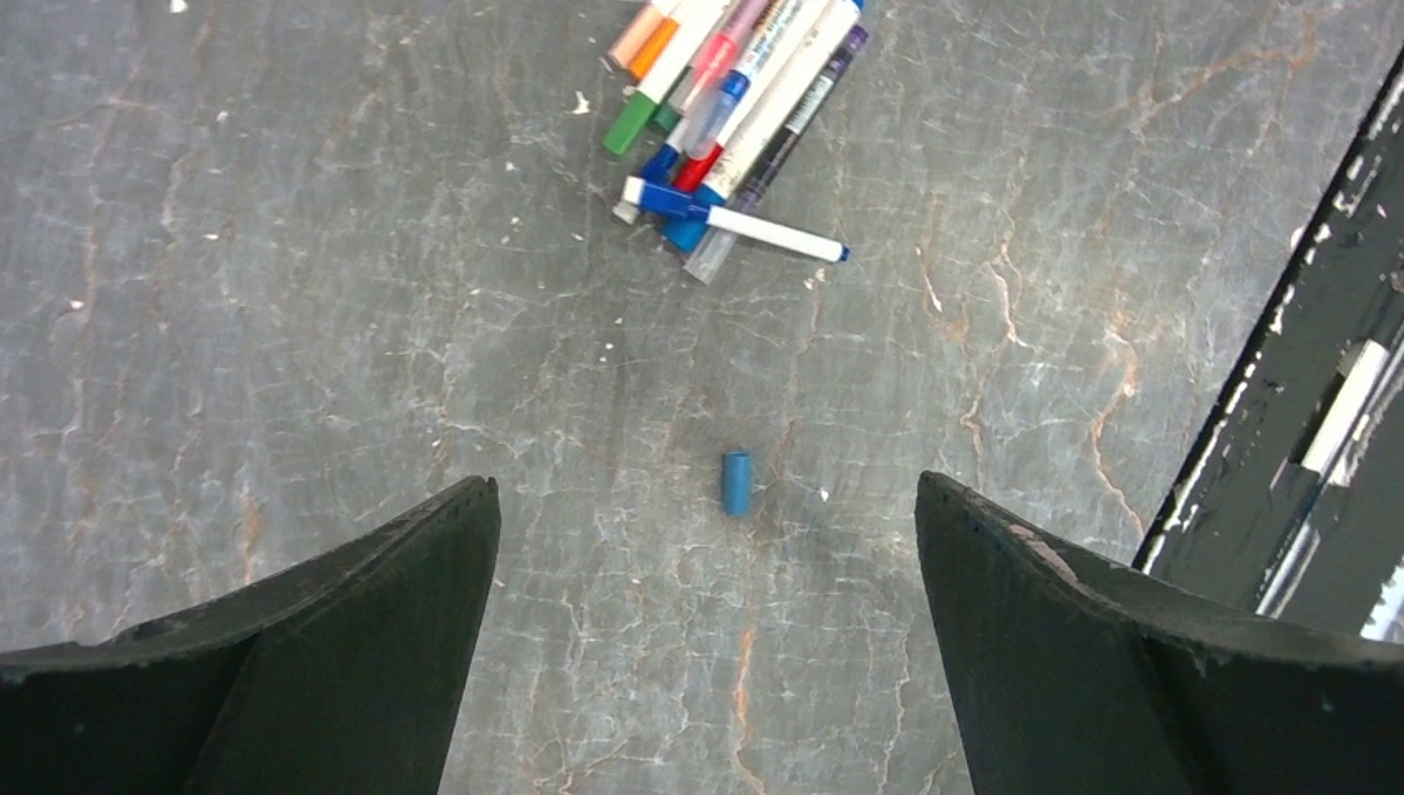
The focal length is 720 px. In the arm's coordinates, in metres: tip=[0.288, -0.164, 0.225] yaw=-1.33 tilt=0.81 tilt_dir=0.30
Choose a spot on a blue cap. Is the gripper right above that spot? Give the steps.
Blue cap: at (739, 459)
Where the gripper would land: (734, 407)
Error right in the image ≈ 0.002 m
Error up in the image ≈ -0.025 m
Image right, in the arm's axes = (cos(yaw), sin(yaw)) = (cos(-1.33), sin(-1.33)) = (0.238, -0.971)
Image up, in the arm's axes = (-sin(yaw), cos(yaw)) = (0.971, 0.238)
Move = error right · image right + error up · image up = 0.002 · (0.238, -0.971) + (-0.025) · (0.971, 0.238) = (-0.024, -0.008) m
Goal = tip + move = (0.288, -0.164) + (-0.024, -0.008) = (0.264, -0.172) m
Length of the move = √((-0.024)² + (-0.008)²) = 0.025 m
Lined up (within 0.02 m)? 0.025 ≥ 0.02, so no
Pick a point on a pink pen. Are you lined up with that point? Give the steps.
Pink pen: at (719, 53)
Where the gripper would land: (734, 407)
Error right in the image ≈ -0.006 m
Error up in the image ≈ 0.165 m
Image right, in the arm's axes = (cos(yaw), sin(yaw)) = (cos(-1.33), sin(-1.33)) = (0.238, -0.971)
Image up, in the arm's axes = (-sin(yaw), cos(yaw)) = (0.971, 0.238)
Move = error right · image right + error up · image up = -0.006 · (0.238, -0.971) + 0.165 · (0.971, 0.238) = (0.159, 0.045) m
Goal = tip + move = (0.288, -0.164) + (0.159, 0.045) = (0.447, -0.119) m
Length of the move = √(0.159² + 0.045²) = 0.165 m
Lined up (within 0.02 m)? 0.165 ≥ 0.02, so no
